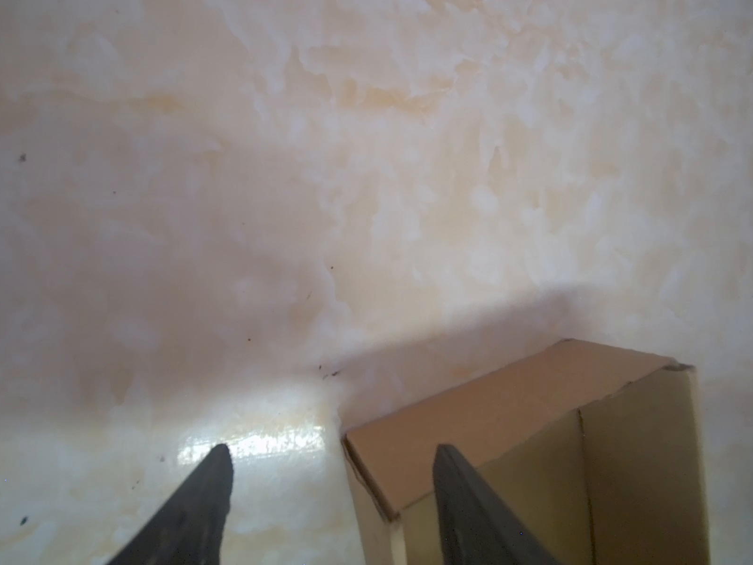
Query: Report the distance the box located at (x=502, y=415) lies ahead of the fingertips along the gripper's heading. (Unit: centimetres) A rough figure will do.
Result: Approximately 4 centimetres.
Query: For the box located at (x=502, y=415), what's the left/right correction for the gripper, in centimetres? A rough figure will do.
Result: Around 7 centimetres to the right.
